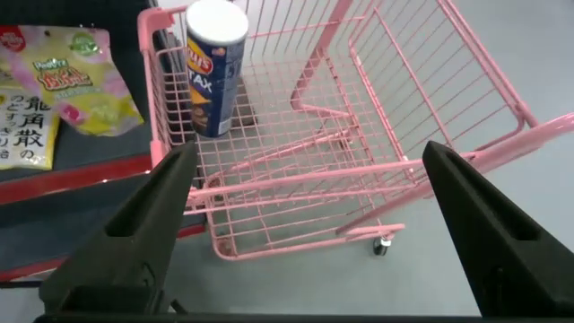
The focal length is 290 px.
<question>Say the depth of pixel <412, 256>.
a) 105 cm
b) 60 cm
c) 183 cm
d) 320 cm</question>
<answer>a)</answer>
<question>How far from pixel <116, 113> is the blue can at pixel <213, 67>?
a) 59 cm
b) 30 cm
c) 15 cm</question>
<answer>b)</answer>
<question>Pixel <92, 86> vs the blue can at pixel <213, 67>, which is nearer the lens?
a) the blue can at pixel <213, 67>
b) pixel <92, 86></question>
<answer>a)</answer>
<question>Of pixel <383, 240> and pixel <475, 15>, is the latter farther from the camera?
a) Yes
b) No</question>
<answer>a)</answer>
